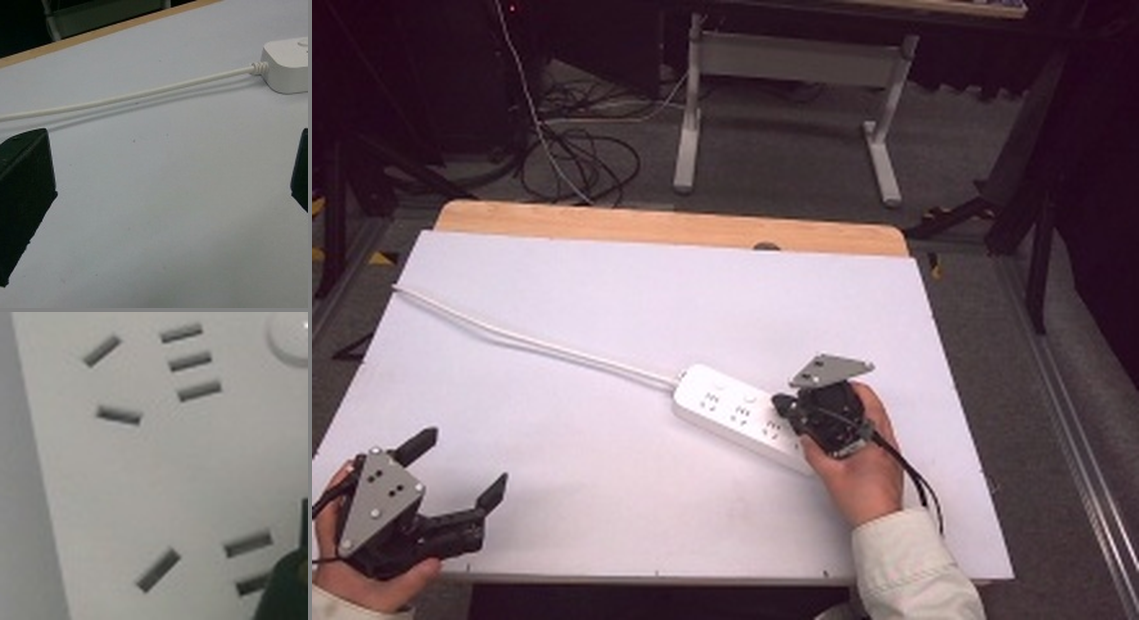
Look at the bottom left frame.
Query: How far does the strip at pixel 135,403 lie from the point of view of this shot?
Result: It's roughly 119 millimeters from the lens.
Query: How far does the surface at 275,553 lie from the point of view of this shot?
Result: It's roughly 105 millimeters from the lens.
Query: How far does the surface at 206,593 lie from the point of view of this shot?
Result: It's roughly 104 millimeters from the lens.
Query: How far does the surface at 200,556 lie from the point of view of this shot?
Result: It's roughly 107 millimeters from the lens.
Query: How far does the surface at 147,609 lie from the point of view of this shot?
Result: It's roughly 105 millimeters from the lens.
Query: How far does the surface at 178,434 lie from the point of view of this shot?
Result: It's roughly 116 millimeters from the lens.
